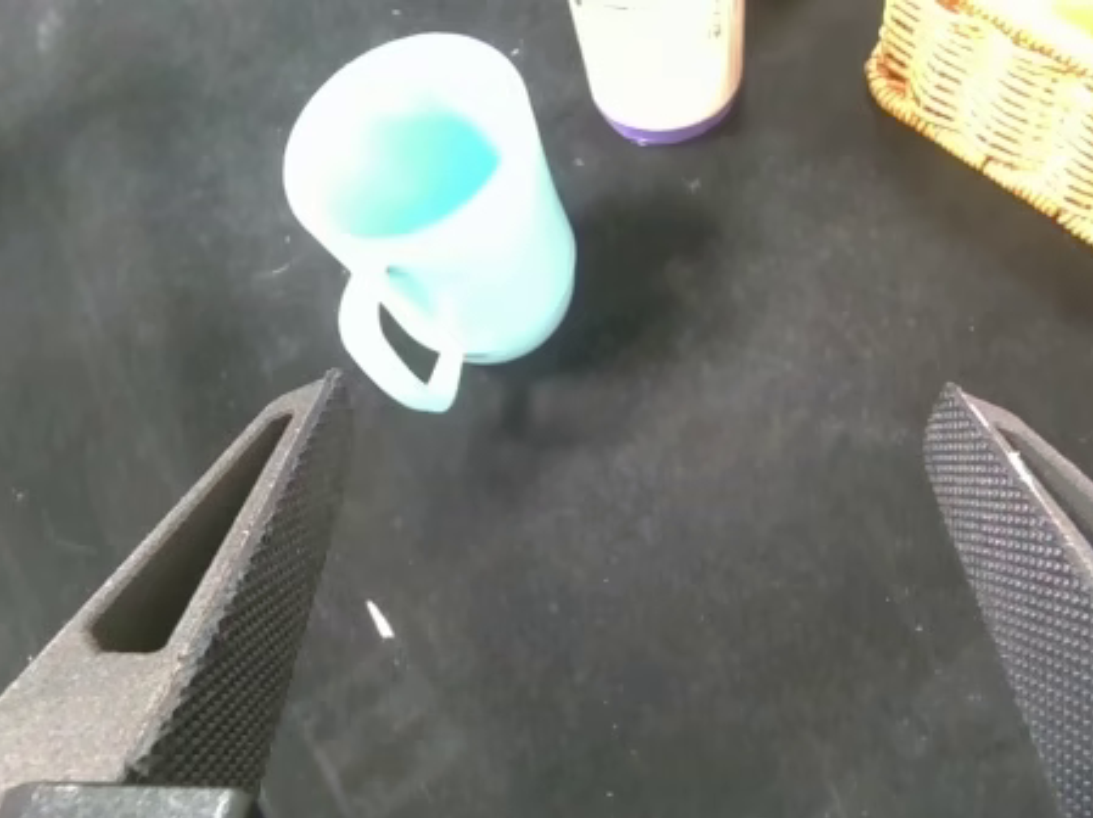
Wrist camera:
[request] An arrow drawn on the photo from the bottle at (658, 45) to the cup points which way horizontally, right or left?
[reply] left
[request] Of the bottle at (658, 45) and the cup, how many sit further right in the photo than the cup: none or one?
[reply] one
